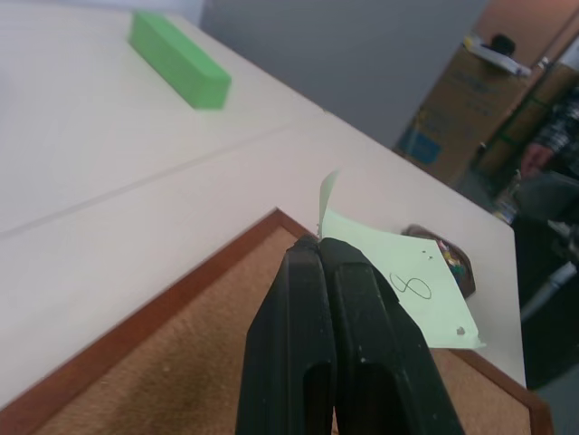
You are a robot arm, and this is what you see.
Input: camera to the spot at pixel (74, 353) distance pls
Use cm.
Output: 18.7
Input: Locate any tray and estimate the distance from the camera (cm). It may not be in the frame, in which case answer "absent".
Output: (460, 265), 40.1 cm
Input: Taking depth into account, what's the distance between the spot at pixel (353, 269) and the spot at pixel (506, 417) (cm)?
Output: 28.2
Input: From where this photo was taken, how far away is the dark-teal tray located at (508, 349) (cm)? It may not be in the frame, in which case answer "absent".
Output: absent
